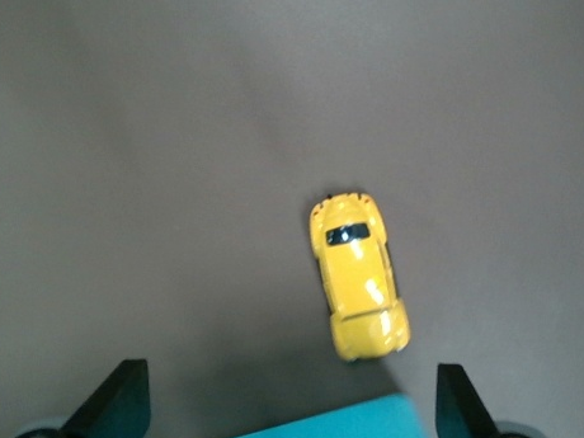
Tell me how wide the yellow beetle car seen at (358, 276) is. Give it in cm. 4.4 cm.
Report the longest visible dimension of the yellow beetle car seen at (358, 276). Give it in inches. 4.1 in.
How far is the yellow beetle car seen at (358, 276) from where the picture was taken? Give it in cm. 29.1 cm.
